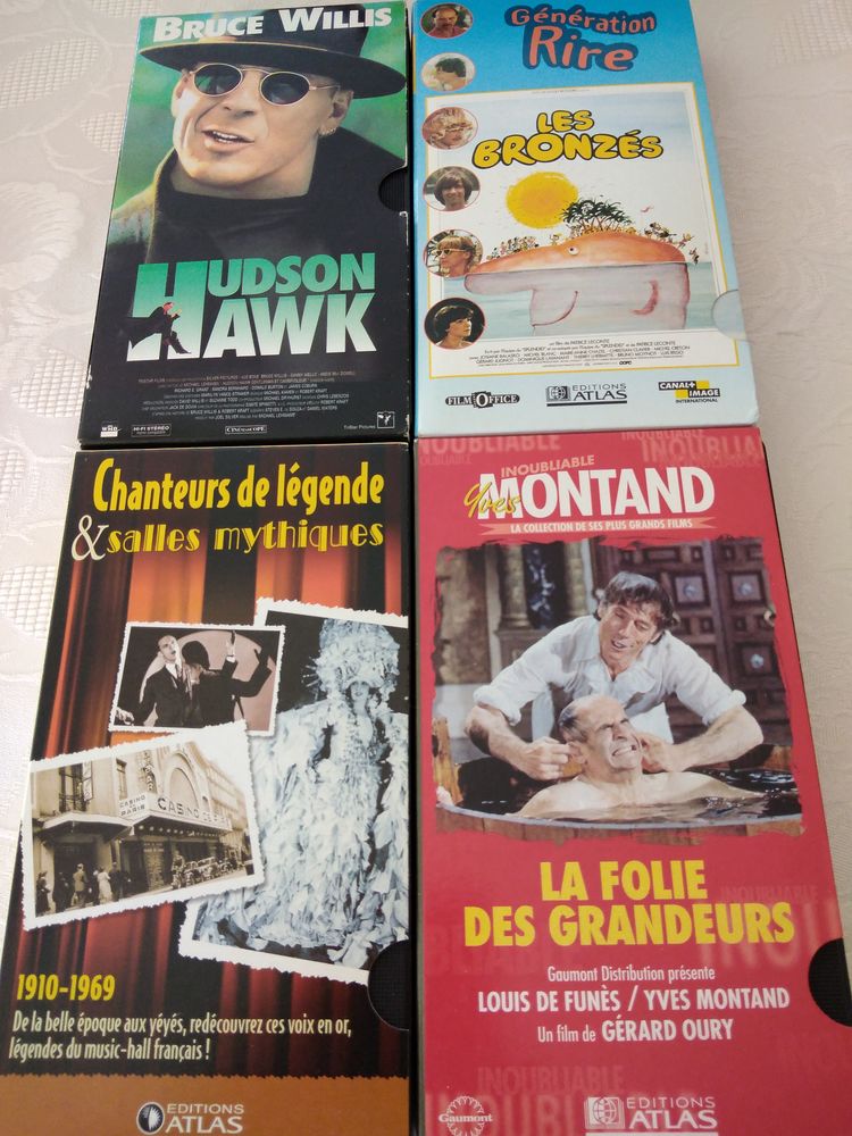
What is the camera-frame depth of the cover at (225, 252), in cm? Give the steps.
Edges: (244, 11), (244, 441)
Real size parallel to the image plane ≈ 15.8 cm
Size in pixels = 441 - 11 = 430 px
Focal length ≈ 850 px
Distance = focal length * real size / size in pixels = 850 * 15.8 / 430 = 31.2 cm
